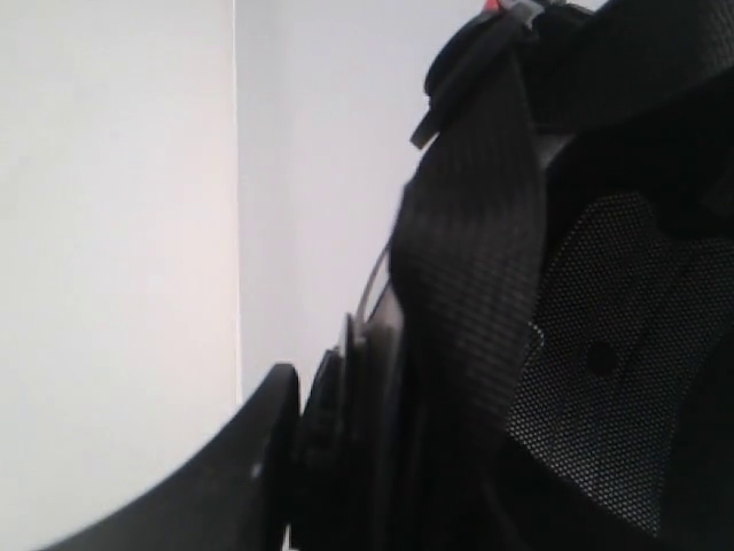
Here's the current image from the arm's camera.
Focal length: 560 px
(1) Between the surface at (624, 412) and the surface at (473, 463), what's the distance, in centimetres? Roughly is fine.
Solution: It's about 12 centimetres.
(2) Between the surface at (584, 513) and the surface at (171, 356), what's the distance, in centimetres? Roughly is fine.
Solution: It's about 62 centimetres.
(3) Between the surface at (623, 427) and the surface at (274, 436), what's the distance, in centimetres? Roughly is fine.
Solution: It's about 14 centimetres.
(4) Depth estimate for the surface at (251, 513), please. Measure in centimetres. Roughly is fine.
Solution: It's 7 centimetres away.
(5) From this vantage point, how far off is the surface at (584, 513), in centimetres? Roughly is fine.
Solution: Roughly 7 centimetres from the viewpoint.
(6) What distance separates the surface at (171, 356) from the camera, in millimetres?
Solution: The camera is 636 millimetres from the surface at (171, 356).
